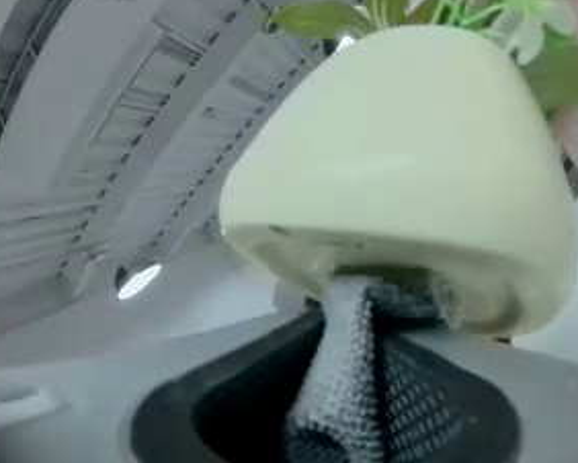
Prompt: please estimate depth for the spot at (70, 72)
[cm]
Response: approximately 140.0 cm

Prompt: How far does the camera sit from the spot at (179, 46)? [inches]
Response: approximately 87.5 in

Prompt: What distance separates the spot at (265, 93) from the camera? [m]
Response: approximately 4.020 m

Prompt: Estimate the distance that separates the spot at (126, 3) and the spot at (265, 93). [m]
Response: approximately 2.906 m

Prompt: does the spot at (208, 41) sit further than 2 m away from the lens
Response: yes

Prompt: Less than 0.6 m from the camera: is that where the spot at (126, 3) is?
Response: no

